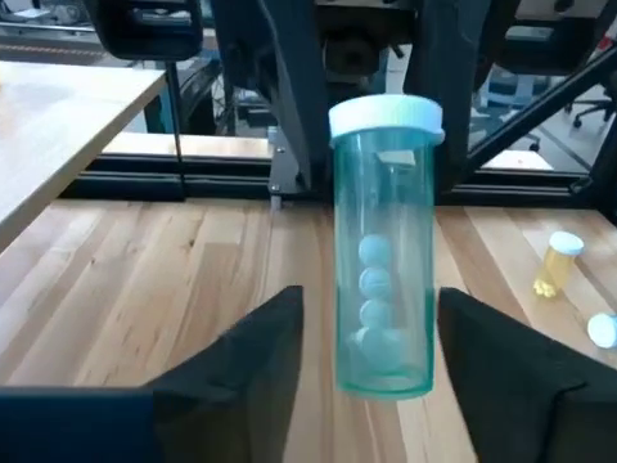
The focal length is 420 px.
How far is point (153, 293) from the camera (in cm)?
35.6
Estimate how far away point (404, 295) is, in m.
0.095
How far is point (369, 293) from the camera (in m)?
0.095
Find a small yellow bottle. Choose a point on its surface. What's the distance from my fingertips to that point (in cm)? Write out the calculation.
Where the fingertips would meet: pixel (379, 308), depth ≈ 11.0 cm
Small yellow bottle: pixel (564, 248), depth ≈ 35.6 cm
Ahead = object depth − fingertip depth = 35.6 − 11.0 = 24.6 cm
Right of the fingertips ≈ 18.2 cm
Down from the fingertips ≈ -0.7 cm
Straight-line distance = √(ahead² + right² + down²) = √(24.6² + 18.2² + (-0.7)²) = 30.6 cm
